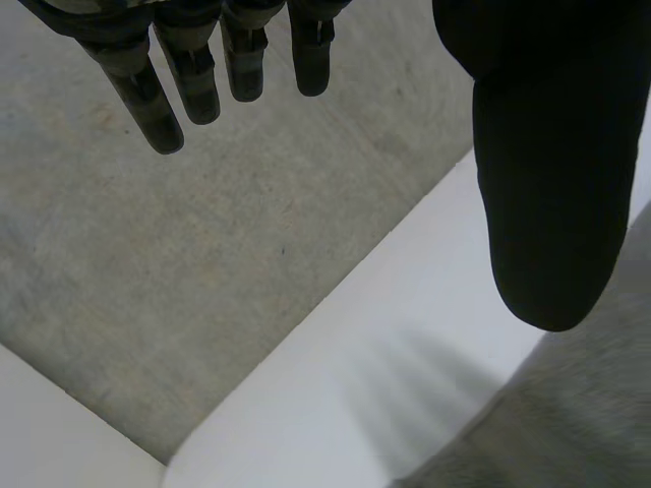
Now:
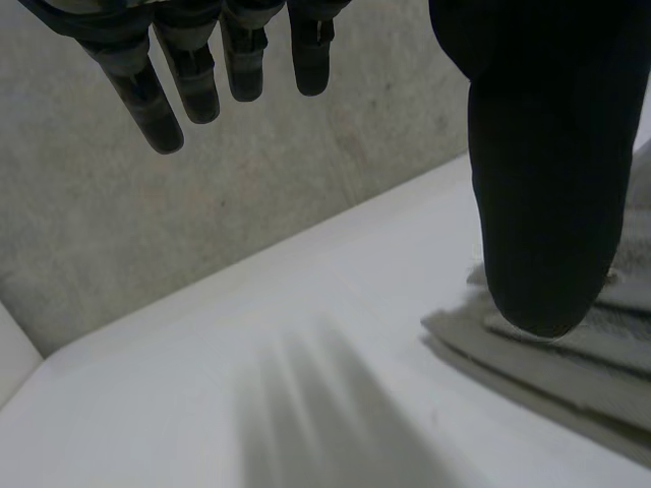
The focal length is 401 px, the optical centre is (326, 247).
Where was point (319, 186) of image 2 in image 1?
[373, 198]
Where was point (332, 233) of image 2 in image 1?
[408, 244]
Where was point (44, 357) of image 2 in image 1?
[165, 464]
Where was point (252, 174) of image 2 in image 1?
[302, 211]
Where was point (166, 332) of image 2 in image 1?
[281, 411]
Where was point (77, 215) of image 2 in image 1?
[148, 313]
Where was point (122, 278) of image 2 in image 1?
[211, 360]
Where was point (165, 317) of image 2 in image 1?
[271, 391]
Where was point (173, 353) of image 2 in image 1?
[302, 437]
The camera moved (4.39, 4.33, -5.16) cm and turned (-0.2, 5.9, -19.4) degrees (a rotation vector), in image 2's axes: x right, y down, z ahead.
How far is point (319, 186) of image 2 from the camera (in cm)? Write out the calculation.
In image 1: (373, 198)
Lens distortion: small
Corrected for the turn = (373, 198) rotated by (0.2, -5.9, 19.4) degrees = (346, 208)
Parallax in x = 346 - 319 = 27 px
Pixels from centre = 346 - 326 = 20 px
Depth = (focal length × move right - pixels from centre × move ahead) / parallax = (401 × 4.39 - 20 × (-5.16)) / 27 = (1760.39 - (-103.2)) / 27 = 1863.59 / 27 = 69.0 cm
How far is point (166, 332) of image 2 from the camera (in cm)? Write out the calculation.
In image 1: (281, 411)
Lens distortion: small
Corrected for the turn = (281, 411) rotated by (0.2, -5.9, 19.4) degrees = (186, 381)
Parallax in y = 381 - 332 = 49 px
Pixels from centre = 381 - 247 = 134 px
Depth = (focal length × move down - pixels from centre × move ahead) / parallax = (401 × 4.33 - 134 × (-5.16)) / 49 = (1736.33 - (-691.44)) / 49 = 2427.77 / 49 = 49.5 cm
